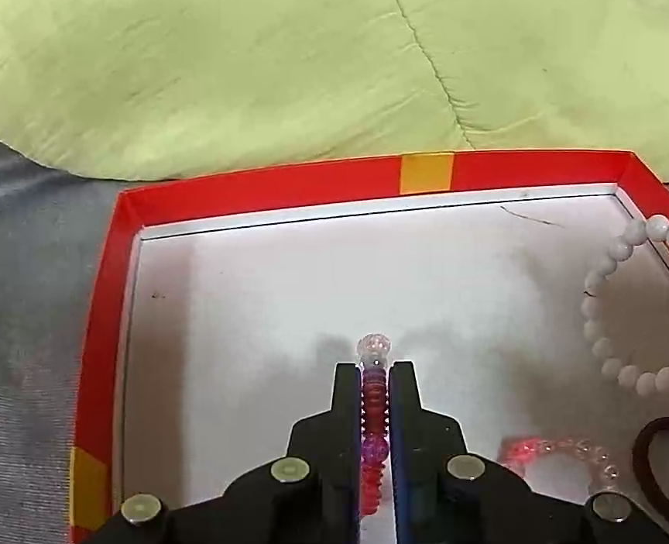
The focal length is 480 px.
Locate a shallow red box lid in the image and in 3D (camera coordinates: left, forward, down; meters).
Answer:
[112,281], at (0.089, 0.176, 0.004)

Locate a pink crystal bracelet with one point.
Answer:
(569, 456)

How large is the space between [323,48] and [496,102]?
0.315 ft

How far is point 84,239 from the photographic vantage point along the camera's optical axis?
22.2 centimetres

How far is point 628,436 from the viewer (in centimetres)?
14.8

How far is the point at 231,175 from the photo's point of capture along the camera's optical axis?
0.665 ft

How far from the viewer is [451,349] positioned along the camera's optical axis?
0.176m

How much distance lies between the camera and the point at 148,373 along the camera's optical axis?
0.171 m

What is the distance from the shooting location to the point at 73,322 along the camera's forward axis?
0.190 meters

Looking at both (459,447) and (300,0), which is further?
(300,0)

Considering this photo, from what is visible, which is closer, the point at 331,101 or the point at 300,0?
the point at 300,0

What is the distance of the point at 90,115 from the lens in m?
0.210

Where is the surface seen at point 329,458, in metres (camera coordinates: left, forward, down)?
(0.001, 0.089, 0.037)

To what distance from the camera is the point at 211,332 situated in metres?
0.182

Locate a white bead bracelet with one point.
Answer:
(639, 312)

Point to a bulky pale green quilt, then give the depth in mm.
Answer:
[228, 18], 193 mm

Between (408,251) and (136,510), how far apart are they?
160mm

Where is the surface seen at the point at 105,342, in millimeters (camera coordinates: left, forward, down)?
(85, 161, 27)

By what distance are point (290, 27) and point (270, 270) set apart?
113 mm

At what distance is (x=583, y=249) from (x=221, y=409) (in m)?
0.179

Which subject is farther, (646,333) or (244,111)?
(244,111)
